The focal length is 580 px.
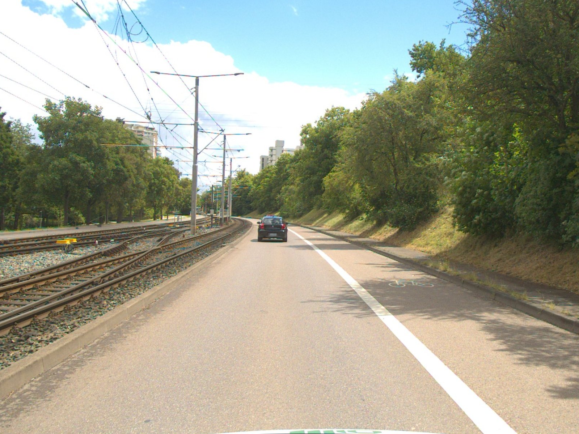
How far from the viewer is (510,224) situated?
17736 mm

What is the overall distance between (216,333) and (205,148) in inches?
1365

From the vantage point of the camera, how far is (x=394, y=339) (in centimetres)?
741

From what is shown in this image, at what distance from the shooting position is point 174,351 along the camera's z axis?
6.70 m

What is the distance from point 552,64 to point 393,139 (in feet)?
59.7

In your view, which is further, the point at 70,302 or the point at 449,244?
the point at 449,244

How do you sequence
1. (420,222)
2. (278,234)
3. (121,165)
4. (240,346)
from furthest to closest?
(121,165) > (278,234) > (420,222) > (240,346)

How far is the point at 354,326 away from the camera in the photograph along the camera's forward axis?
8.24 meters

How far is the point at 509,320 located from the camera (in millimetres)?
8802

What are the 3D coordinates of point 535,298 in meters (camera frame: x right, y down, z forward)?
(4.19, 1.33, 9.85)

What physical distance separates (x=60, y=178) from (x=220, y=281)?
37969 mm

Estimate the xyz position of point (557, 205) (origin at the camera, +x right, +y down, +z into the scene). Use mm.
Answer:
(6296, -262, 13586)

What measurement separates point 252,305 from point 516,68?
7553 mm

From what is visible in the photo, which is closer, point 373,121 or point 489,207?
point 489,207

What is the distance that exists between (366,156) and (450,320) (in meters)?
22.0

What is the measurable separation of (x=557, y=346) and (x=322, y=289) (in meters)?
6.13

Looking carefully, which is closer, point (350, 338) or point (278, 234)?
point (350, 338)

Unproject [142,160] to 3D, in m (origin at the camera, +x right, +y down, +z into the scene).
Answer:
(-18.37, -6.68, 73.25)

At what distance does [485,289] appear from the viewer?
1164 cm

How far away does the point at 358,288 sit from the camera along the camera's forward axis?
41.3ft

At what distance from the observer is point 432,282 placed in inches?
547

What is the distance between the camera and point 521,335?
7.72 metres

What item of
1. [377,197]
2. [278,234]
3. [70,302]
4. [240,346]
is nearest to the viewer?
[240,346]
